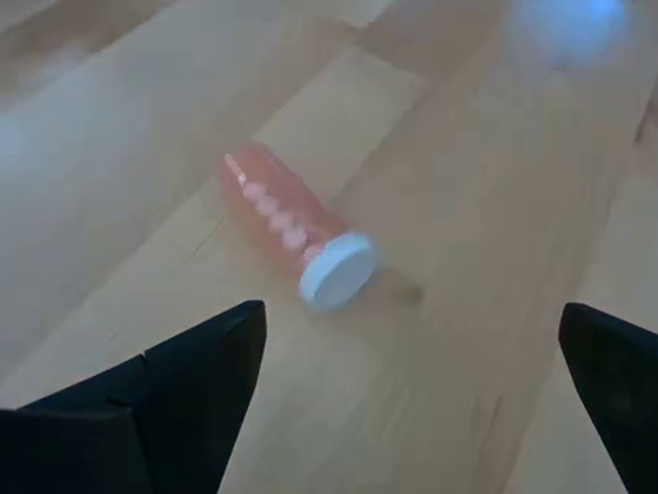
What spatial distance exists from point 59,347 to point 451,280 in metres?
0.13

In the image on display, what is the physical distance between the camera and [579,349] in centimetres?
9.3

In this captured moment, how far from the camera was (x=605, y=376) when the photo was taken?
0.272 feet

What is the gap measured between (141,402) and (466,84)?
0.644 ft

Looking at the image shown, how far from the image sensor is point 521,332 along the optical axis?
0.14m

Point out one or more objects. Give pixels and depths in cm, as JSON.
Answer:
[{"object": "white round cap", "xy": [339, 268], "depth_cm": 13.6}, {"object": "small pink plastic bottle", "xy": [281, 220], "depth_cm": 15.9}]

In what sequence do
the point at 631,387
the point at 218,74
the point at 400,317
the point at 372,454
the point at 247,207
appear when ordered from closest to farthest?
the point at 631,387
the point at 372,454
the point at 400,317
the point at 247,207
the point at 218,74

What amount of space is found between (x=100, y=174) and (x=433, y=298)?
137mm

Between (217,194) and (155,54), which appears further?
(155,54)

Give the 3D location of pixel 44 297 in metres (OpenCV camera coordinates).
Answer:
(-0.093, 0.017, 0.154)

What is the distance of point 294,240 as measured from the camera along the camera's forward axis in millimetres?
154

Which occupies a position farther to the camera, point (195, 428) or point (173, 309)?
point (173, 309)

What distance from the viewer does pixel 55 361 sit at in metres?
0.14

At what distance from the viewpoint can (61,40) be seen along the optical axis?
22.9 cm

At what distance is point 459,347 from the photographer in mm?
139

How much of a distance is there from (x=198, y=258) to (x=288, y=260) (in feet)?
0.10

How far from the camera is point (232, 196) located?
6.85 inches

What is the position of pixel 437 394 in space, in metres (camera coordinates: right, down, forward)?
(0.033, 0.045, 0.131)
